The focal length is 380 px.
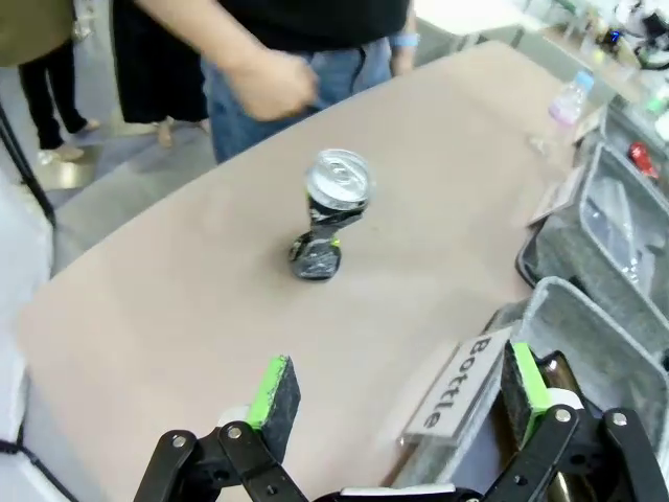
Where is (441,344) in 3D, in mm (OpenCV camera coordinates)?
(107, 88, 361)

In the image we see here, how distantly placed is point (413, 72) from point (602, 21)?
1.60m

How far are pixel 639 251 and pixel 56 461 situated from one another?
0.82 meters

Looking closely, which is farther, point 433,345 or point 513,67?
point 513,67

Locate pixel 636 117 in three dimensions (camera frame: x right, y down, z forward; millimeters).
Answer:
(1411, -652, 1280)

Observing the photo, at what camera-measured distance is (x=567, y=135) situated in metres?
0.65

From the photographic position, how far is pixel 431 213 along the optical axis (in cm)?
45.2

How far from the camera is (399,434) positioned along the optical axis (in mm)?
306

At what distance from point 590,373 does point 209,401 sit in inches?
15.95

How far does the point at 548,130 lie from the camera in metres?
0.64

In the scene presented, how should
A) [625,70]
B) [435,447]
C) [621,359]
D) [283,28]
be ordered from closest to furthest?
[435,447] → [621,359] → [283,28] → [625,70]

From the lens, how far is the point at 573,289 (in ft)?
1.06

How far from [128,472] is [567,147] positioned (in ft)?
2.71

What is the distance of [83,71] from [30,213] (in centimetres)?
137.5

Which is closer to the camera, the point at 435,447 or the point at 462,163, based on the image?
the point at 435,447

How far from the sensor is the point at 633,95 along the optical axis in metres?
1.25

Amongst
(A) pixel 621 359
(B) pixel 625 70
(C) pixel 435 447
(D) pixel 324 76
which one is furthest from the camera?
(B) pixel 625 70

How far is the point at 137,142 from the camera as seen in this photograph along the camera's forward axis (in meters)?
1.57

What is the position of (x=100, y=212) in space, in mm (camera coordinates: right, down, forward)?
(-957, -180, 1338)

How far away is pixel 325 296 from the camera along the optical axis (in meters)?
0.37

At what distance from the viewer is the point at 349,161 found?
29.6 centimetres

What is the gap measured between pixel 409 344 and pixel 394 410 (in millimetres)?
67

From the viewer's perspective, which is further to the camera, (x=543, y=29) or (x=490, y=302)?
(x=543, y=29)
